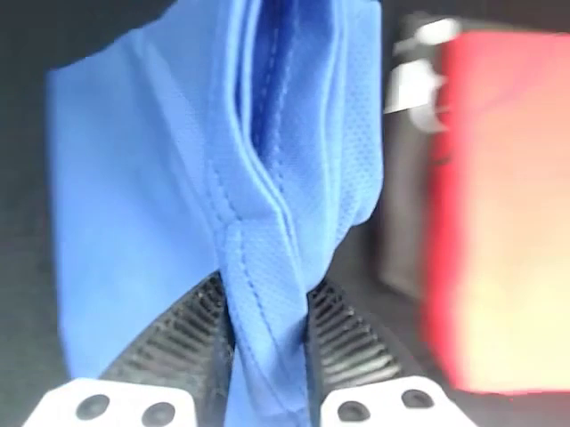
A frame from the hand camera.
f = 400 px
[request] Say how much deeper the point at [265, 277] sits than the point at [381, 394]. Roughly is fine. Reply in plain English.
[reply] The distance from the camera to the point at [265, 277] minus the distance to the point at [381, 394] comes out to 1 in.
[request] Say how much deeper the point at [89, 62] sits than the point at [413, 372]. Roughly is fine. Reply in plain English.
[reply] The distance from the camera to the point at [89, 62] minus the distance to the point at [413, 372] comes out to 4 in.
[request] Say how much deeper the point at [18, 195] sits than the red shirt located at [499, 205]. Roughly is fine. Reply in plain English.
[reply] The distance from the camera to the point at [18, 195] minus the distance to the red shirt located at [499, 205] comes out to 2 in.
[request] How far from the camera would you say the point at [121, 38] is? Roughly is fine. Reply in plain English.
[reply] The point at [121, 38] appears at a camera distance of 8 in.
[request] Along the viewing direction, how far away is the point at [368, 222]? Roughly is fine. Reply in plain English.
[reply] The point at [368, 222] is at a depth of 8 in.
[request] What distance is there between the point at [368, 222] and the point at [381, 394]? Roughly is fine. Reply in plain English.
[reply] Measured in 3D, the distance from the point at [368, 222] to the point at [381, 394] is 5 in.
